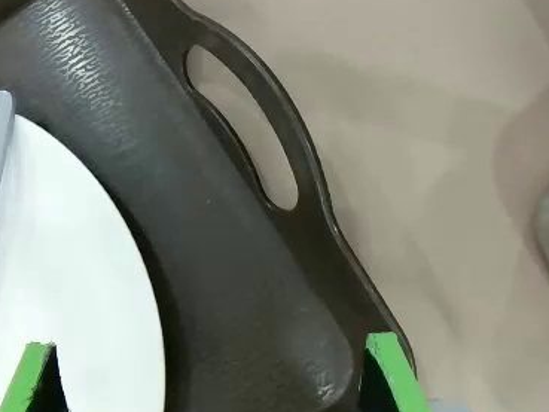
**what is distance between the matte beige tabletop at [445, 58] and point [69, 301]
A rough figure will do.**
Approx. 21 centimeters.

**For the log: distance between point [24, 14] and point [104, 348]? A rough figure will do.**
Approx. 18 centimeters.

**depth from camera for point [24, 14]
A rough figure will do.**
Approx. 25 centimeters.

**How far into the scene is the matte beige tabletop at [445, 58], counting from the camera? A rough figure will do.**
Approx. 25 centimeters.

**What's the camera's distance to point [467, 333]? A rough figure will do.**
Approx. 24 centimeters.

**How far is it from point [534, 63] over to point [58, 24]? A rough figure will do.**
Approx. 24 centimeters.

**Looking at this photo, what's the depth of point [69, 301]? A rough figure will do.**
Approx. 22 centimeters.

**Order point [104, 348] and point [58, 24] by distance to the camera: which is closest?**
Point [104, 348].

